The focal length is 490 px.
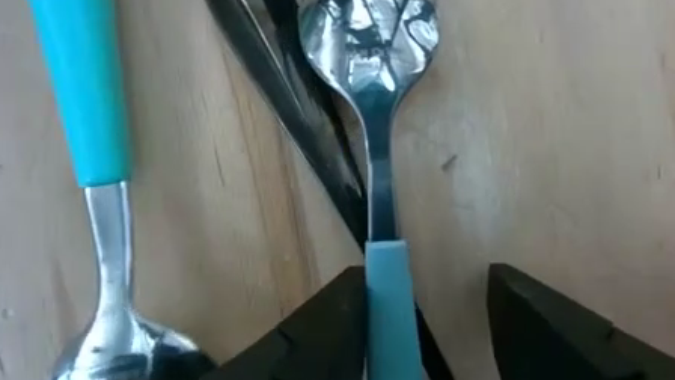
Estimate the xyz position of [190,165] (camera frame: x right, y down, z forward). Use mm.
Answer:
(-31, -5, 108)

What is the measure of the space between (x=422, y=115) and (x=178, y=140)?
2.07 inches

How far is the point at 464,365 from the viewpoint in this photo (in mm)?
102

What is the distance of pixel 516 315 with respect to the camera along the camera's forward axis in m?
0.084

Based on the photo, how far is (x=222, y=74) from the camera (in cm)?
10.8

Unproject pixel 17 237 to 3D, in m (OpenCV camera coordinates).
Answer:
(-0.068, 0.010, 0.110)

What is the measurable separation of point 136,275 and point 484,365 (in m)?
0.077

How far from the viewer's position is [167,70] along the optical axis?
0.356 feet

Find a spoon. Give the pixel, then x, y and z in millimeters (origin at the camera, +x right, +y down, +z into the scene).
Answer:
(368, 35), at (6, -29, 93)

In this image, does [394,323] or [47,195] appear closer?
[394,323]

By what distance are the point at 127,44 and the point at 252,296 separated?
60mm

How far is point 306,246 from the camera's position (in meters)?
0.105

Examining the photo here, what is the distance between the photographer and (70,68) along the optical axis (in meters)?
0.100

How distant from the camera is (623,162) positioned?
101 mm

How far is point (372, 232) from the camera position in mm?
93

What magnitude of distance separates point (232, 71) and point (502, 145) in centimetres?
6.0

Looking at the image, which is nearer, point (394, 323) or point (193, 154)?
point (394, 323)
